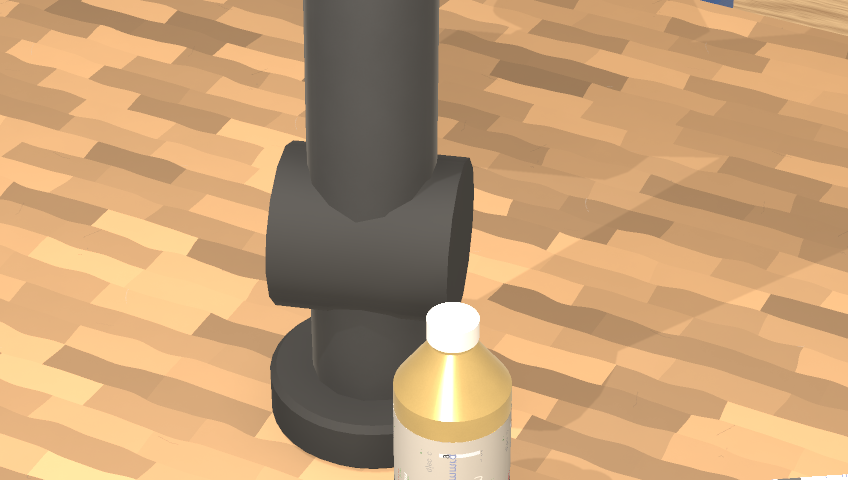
Give me the range from the camera to the bottle @ [452, 404]. I need it in m. 1.35
From this vantage point, how far off is the surface at [382, 184]? I need it in m. 1.38
Check whether the surface at [324, 354] lies at a greater depth than the surface at [686, 62]. No
please estimate depth for the surface at [499, 352]
I need it in m. 1.57
Camera distance of the surface at [277, 277]? I need it in m. 1.42
distance camera the surface at [408, 150]
I need it in m. 1.38
